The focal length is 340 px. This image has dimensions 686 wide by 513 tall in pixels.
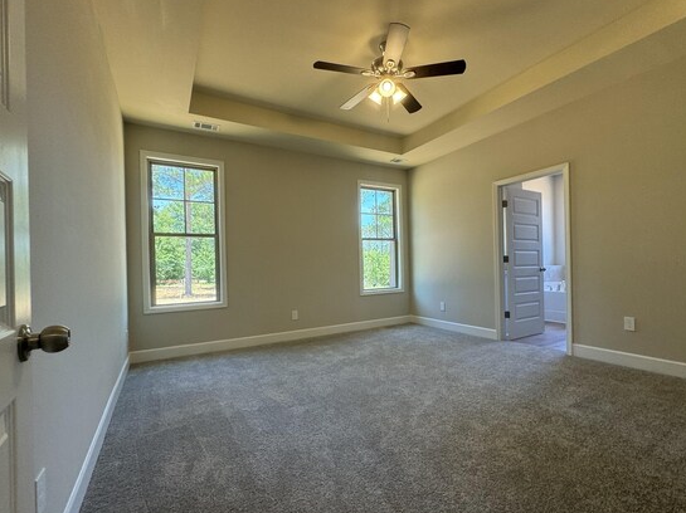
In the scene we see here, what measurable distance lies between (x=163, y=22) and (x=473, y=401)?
3.43 metres

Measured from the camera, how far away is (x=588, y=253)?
342cm

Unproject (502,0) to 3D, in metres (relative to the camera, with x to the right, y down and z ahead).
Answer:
(1.13, -1.80, 2.40)

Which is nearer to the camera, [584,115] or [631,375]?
[631,375]

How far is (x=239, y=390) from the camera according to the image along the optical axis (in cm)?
293

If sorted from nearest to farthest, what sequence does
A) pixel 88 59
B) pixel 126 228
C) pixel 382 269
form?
pixel 88 59, pixel 126 228, pixel 382 269

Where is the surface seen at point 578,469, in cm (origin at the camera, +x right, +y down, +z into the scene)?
(120, 108, 165)

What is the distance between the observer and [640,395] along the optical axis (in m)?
2.46

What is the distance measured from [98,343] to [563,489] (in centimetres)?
267

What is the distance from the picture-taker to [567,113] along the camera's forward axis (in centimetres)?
356

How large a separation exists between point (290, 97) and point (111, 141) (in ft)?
5.89

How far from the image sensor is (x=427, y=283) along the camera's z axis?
18.0ft

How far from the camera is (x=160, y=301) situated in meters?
4.11

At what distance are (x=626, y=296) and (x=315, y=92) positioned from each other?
12.2 feet

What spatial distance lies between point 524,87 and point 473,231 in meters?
1.89

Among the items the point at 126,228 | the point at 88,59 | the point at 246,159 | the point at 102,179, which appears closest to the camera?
the point at 88,59

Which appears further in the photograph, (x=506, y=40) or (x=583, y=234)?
(x=583, y=234)

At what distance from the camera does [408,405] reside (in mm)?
2493

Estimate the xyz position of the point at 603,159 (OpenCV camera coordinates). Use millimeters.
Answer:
(2580, -960, 3280)

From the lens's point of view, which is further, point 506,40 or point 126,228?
point 126,228

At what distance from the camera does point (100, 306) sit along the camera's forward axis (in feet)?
7.29

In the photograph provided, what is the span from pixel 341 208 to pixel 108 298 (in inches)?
131

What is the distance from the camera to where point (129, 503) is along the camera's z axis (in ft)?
5.22
